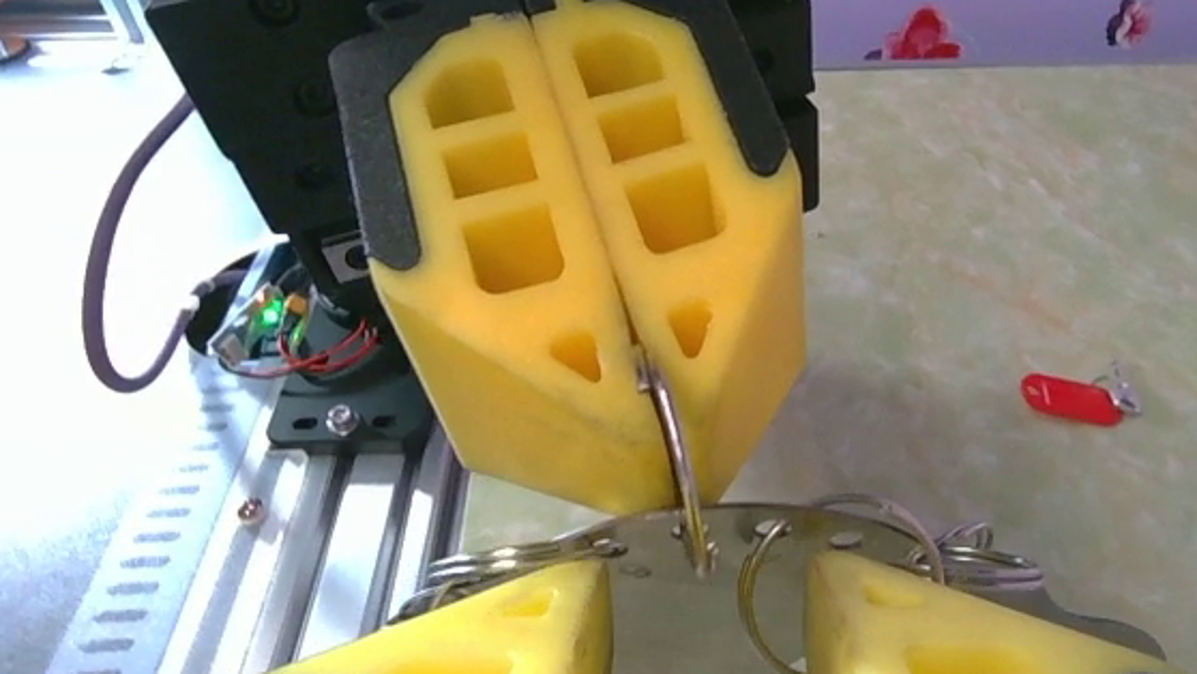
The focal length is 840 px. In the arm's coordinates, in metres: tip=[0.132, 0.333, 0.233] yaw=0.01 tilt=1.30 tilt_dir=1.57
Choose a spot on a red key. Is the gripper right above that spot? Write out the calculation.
Red key: at (1084, 402)
Where the gripper would land: (708, 597)
Offset right in the picture ≈ 0.184 m
Offset up in the picture ≈ 0.204 m
Picture right, in the arm's axes = (cos(yaw), sin(yaw)) = (cos(0.01), sin(0.01)) = (1.000, 0.010)
Picture up, in the arm's axes = (-sin(yaw), cos(yaw)) = (-0.010, 1.000)
Move = offset right * picture right + offset up * picture up = 0.184 * (1.000, 0.010) + 0.204 * (-0.010, 1.000) = (0.182, 0.206) m
Target = tip + move = (0.132, 0.333) + (0.182, 0.206) = (0.314, 0.539) m
Distance to move = sqrt(0.182^2 + 0.206^2) = 0.275 m
Lined up (within 0.02 m)? 0.275 >= 0.02, so no
